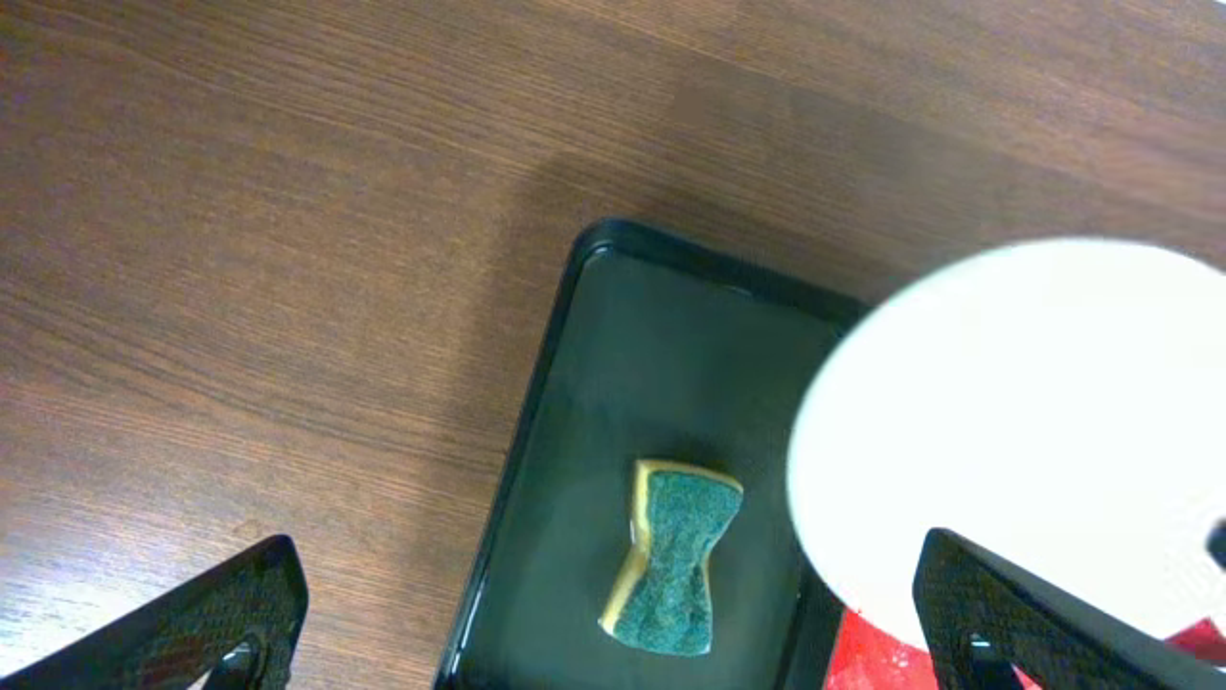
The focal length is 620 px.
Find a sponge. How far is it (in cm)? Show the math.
Pixel: (675, 558)
Opposite edges: (650, 652), (694, 466)
Span in pixels = sqrt((694 - 650)^2 + (652 - 466)^2) = 191 px
Actual span ≈ 9.5 cm
Distance = focal length * actual span / span in pixels = 620 * 9.5 / 191 = 30.8 cm
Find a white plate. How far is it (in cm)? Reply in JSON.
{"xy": [1016, 422], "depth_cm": 24.0}
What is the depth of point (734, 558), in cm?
34.6
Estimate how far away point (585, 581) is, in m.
0.34
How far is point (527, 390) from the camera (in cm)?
32.3
